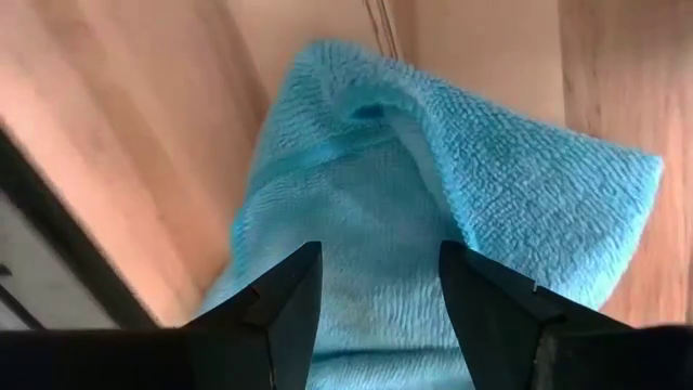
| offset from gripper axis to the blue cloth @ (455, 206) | 20 millimeters right, 15 millimeters up |
